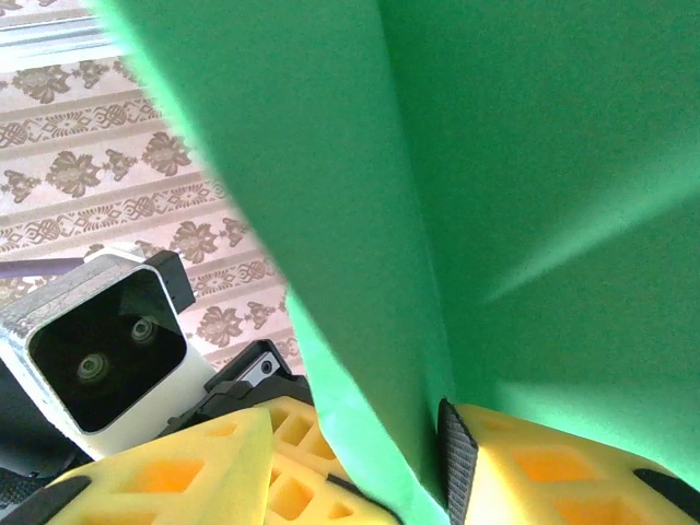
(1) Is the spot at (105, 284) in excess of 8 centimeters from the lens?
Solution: yes
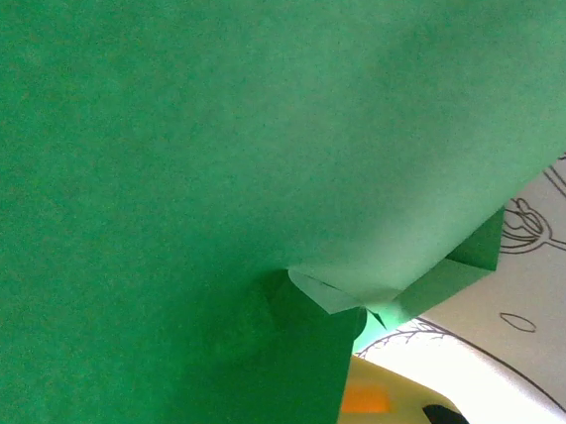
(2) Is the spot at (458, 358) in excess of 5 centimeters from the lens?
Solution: yes
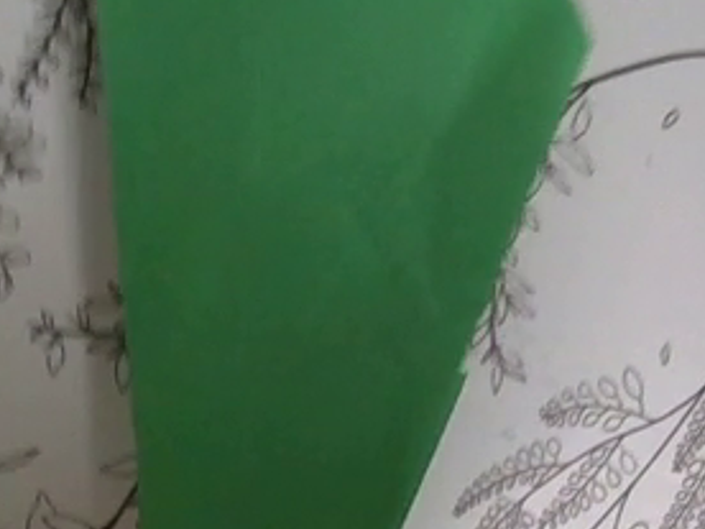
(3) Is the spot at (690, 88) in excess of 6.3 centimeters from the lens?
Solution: yes
